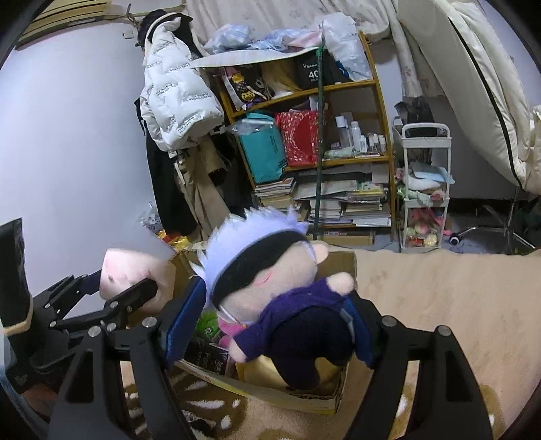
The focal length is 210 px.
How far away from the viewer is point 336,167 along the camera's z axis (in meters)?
0.906

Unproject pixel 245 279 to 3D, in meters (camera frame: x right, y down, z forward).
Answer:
(-0.011, 0.026, 0.097)

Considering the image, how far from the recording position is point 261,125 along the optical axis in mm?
835

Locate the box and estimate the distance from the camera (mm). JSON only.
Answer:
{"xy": [335, 267], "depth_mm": 208}

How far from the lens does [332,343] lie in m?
0.077

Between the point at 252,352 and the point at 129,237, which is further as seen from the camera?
the point at 129,237

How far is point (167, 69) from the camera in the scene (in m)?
0.622

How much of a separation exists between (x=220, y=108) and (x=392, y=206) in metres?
0.851

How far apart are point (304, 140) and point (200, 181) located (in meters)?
0.563

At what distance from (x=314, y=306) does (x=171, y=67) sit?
3.251 feet

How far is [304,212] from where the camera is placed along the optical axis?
105.1cm

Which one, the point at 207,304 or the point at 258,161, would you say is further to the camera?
the point at 258,161

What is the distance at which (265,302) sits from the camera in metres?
0.096

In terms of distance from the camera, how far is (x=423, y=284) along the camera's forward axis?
0.798 ft

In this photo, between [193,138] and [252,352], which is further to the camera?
[193,138]

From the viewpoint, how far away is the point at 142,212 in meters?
1.067

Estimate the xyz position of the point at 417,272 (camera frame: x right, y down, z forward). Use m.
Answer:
(0.236, 0.077, 0.267)

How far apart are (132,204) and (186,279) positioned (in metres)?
0.996

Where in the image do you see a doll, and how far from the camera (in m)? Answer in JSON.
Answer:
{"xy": [271, 278], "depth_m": 0.096}
